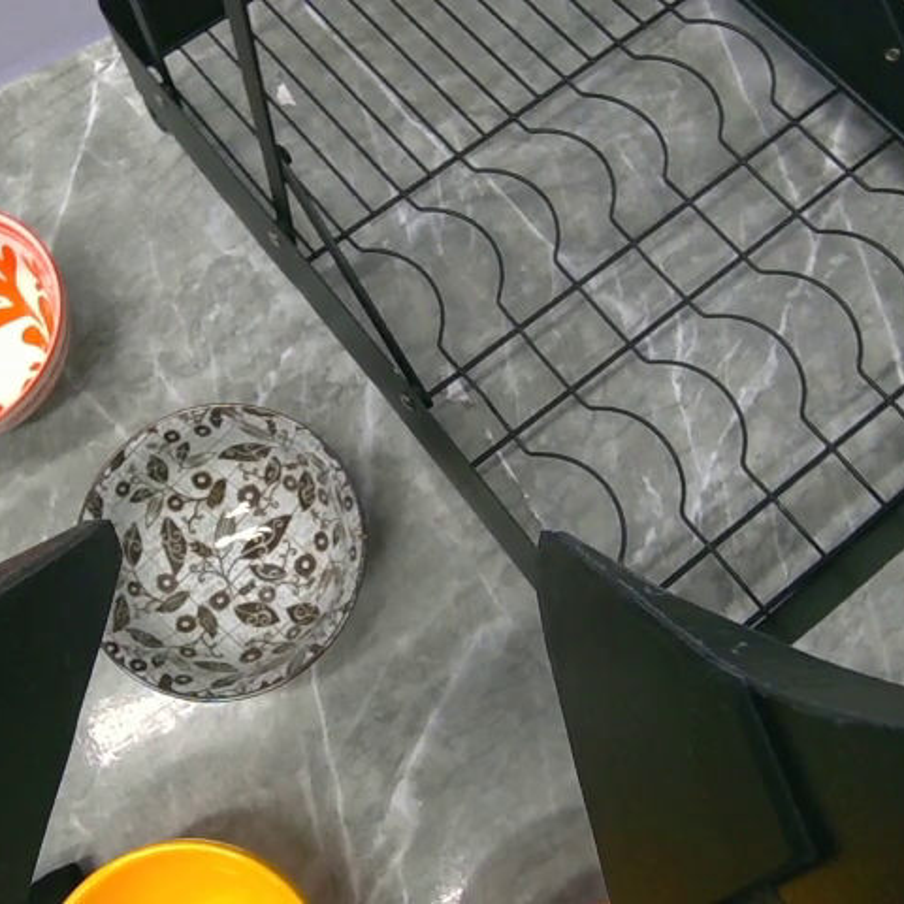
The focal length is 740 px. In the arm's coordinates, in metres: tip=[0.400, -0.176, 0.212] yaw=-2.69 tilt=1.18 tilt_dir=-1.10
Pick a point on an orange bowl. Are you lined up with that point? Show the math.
Orange bowl: at (187, 871)
Spot straight below the gripper: (366, 622)
Offset right in the picture ≈ -0.065 m
Offset up in the picture ≈ -0.095 m
Picture right, in the arm's axes = (cos(yaw), sin(yaw)) = (cos(-2.69), sin(-2.69)) = (-0.900, -0.436)
Picture up, in the arm's axes = (-sin(yaw), cos(yaw)) = (0.436, -0.900)
Move = offset right · picture right + offset up · picture up = -0.065 · (-0.900, -0.436) + (-0.095) · (0.436, -0.900) = (0.017, 0.114) m
New position = tip + move = (0.400, -0.176) + (0.017, 0.114) = (0.417, -0.062) m
Distance to move = √(0.017² + 0.114²) = 0.115 m
Lined up (within 0.02 m)? 0.115 ≥ 0.02, so no
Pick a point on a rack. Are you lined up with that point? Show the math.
Rack: at (639, 258)
Spot straight below the gripper: (366, 622)
Offset right in the picture ≈ 0.137 m
Offset up in the picture ≈ 0.179 m
Picture right, in the arm's axes = (cos(yaw), sin(yaw)) = (cos(-2.69), sin(-2.69)) = (-0.900, -0.436)
Picture up, in the arm's axes = (-sin(yaw), cos(yaw)) = (0.436, -0.900)
Move = offset right · picture right + offset up · picture up = 0.137 · (-0.900, -0.436) + 0.179 · (0.436, -0.900) = (-0.045, -0.221) m
New position = tip + move = (0.400, -0.176) + (-0.045, -0.221) = (0.355, -0.397) m
Distance to move = √((-0.045)² + (-0.221)²) = 0.226 m
Lined up (within 0.02 m)? 0.226 ≥ 0.02, so no
